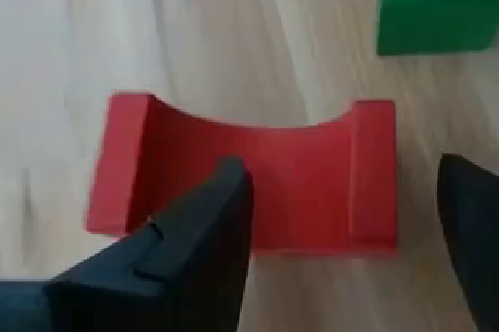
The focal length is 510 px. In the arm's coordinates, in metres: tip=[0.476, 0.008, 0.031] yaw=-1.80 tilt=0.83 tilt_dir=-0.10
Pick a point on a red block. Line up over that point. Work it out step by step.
Red block: pixel (301, 187)
Where the gripper would land: (344, 183)
Gap right in the picture ~ -0.009 m
Gap up in the picture ~ -0.001 m
Picture right, in the arm's axes = (cos(yaw), sin(yaw)) = (cos(-1.80), sin(-1.80)) = (-0.227, -0.974)
Picture up, in the arm's axes = (-sin(yaw), cos(yaw)) = (0.974, -0.227)
Move = gap right * picture right + gap up * picture up = -0.009 * (-0.227, -0.974) + (-0.001) * (0.974, -0.227) = (0.001, 0.009) m
Target = tip + move = (0.476, 0.008) + (0.001, 0.009) = (0.477, 0.017) m
Distance to move = sqrt(0.001**2 + 0.009**2) = 0.009 m
Already lined up (within 0.02 m)? 0.009 < 0.02, so yes
